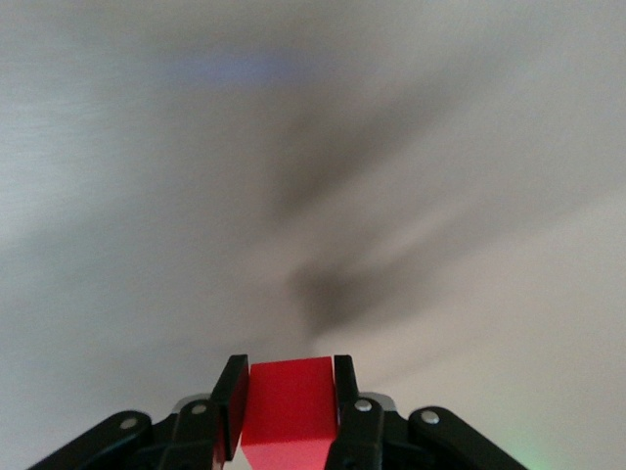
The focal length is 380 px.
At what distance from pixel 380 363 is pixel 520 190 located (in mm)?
119

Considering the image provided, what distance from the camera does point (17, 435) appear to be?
0.23m

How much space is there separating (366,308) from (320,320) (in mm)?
24

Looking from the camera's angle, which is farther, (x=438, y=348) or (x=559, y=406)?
(x=559, y=406)

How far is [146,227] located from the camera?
15.0 centimetres

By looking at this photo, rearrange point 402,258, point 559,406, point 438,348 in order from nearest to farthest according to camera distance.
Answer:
point 402,258
point 438,348
point 559,406

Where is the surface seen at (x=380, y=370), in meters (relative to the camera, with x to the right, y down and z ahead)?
(0.038, 0.077, 0.217)

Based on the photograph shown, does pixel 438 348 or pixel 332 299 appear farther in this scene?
pixel 438 348

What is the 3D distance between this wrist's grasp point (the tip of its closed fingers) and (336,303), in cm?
3.9

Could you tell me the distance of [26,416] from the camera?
224 millimetres

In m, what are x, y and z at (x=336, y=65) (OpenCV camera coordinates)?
(0.007, -0.054, 0.118)

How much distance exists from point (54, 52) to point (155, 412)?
0.663 ft

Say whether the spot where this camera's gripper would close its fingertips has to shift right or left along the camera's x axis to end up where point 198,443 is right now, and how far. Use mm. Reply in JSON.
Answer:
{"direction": "left", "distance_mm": 18}

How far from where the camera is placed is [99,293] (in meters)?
0.17

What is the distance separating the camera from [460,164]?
14.1 centimetres

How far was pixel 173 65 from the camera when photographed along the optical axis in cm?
11.6

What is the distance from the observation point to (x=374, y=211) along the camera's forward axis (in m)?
0.15

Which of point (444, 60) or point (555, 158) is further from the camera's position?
point (555, 158)

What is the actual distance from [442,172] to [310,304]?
0.279ft

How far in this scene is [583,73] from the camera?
124mm

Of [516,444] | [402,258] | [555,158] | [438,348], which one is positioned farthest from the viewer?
[516,444]

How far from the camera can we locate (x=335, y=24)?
0.366 ft

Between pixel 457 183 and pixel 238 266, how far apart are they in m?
0.10

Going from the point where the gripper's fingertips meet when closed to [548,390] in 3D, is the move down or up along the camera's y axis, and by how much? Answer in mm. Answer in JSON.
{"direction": "down", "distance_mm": 39}

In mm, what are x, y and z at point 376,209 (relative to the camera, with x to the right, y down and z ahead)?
(24, -11, 151)

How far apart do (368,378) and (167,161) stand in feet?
0.53

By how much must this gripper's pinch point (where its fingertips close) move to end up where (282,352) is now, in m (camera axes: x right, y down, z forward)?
(-0.007, 0.002, 0.038)
